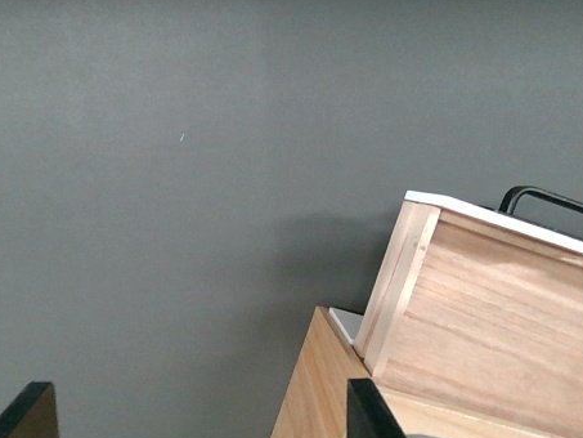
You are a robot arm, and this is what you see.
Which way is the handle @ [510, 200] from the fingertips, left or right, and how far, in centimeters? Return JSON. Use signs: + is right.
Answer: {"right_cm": 25.1}
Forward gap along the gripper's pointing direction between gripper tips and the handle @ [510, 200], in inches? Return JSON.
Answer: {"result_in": 11.0}
